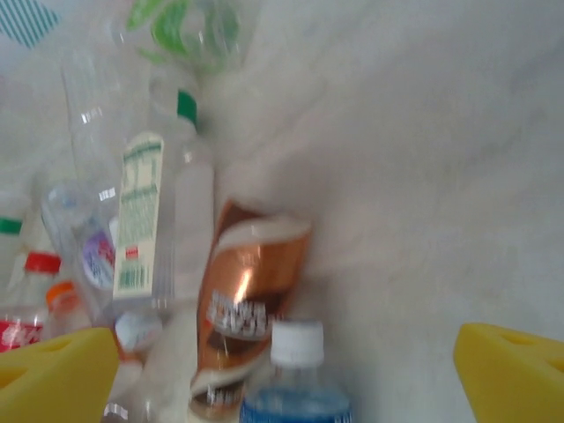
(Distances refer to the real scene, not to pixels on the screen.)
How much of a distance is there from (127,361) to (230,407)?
109 mm

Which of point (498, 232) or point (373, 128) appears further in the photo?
point (373, 128)

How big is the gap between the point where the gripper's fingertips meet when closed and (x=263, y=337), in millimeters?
123

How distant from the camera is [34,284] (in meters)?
0.343

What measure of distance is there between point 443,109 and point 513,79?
3.9 cm

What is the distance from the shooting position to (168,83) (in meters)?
0.286

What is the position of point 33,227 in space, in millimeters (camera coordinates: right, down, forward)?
(-306, 19, 430)

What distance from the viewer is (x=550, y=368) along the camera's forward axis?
65 mm

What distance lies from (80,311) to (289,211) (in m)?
0.223

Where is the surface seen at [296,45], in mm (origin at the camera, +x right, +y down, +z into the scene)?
(15, -136, 280)

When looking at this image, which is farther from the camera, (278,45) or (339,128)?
(278,45)

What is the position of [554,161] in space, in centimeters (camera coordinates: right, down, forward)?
(14.8, -2.7, 18.3)

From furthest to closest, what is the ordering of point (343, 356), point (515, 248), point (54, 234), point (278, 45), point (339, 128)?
point (54, 234), point (278, 45), point (339, 128), point (343, 356), point (515, 248)

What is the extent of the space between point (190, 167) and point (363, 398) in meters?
0.196

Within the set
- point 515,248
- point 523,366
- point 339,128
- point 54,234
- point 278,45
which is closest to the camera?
point 523,366

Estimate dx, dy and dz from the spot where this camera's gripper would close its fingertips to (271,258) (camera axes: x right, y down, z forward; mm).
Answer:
(-5, -9, 104)

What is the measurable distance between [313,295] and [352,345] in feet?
0.133

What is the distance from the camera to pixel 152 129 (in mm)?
261

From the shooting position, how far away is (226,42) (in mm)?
288

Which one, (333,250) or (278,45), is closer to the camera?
(333,250)

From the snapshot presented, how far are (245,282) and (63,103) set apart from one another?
0.408 m

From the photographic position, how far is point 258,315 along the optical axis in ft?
0.663

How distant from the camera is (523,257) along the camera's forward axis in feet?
0.600

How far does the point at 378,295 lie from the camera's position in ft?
0.708

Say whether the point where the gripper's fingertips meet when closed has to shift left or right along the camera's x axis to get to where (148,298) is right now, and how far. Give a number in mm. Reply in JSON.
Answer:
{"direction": "left", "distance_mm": 84}

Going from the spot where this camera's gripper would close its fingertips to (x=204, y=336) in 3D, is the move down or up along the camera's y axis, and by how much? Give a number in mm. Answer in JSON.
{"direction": "down", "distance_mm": 41}

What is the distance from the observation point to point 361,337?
21.6 cm
